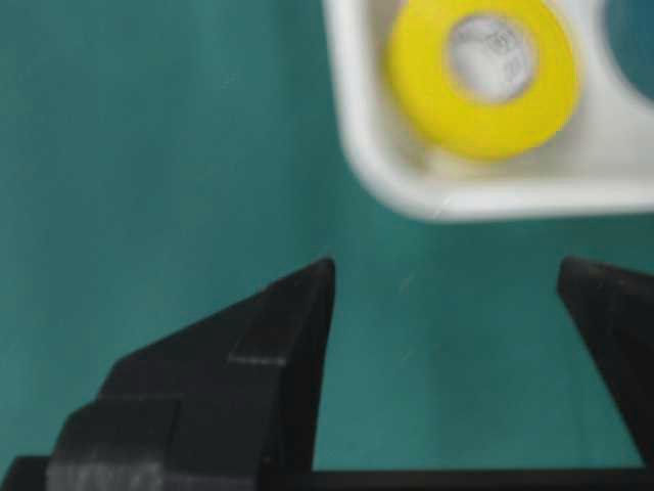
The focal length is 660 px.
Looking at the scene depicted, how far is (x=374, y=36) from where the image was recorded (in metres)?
0.26

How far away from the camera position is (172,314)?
23.3 centimetres

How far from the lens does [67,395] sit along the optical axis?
0.22 m

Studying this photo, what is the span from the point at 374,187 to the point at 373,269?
3.2 centimetres

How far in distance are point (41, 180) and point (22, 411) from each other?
78 millimetres

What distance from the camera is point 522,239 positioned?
0.27m

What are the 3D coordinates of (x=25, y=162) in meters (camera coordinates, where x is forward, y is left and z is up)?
(0.230, 0.103, 0.032)

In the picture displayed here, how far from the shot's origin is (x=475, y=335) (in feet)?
0.84

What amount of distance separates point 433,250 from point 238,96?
0.309ft

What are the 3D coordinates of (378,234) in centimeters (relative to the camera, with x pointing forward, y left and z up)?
(25.3, -2.1, 0.8)

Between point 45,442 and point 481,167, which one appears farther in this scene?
point 481,167

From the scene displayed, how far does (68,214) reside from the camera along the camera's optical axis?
231 millimetres

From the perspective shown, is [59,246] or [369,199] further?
[369,199]

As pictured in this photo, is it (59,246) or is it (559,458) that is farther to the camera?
(559,458)

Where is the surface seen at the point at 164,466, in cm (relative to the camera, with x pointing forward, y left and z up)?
(7.1, 1.7, -2.3)

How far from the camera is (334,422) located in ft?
0.79

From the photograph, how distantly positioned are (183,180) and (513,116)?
0.408 feet

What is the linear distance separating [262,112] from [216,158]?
0.03 m

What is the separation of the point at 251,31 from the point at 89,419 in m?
0.20

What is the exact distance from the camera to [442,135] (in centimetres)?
24.6

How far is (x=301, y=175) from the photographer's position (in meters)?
0.25
